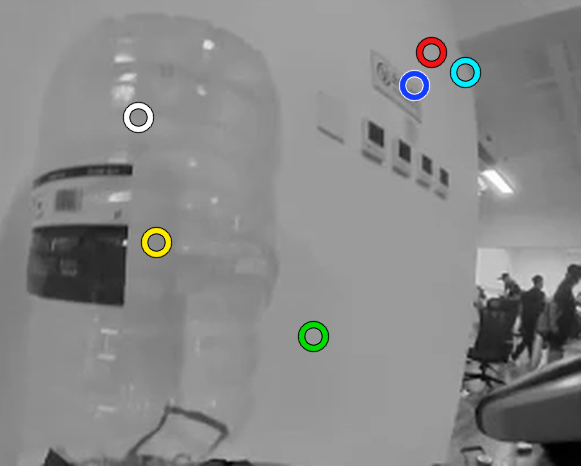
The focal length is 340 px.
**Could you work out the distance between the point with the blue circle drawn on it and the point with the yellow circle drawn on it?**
1.071 m

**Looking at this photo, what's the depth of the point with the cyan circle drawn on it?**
1.445 m

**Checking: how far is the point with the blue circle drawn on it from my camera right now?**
1.061 m

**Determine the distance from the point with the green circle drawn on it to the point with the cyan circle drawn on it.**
1.398 m

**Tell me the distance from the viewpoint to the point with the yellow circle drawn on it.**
0.228 m

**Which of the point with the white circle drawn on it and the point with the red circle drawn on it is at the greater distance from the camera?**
The point with the red circle drawn on it

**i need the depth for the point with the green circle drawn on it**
0.689 m

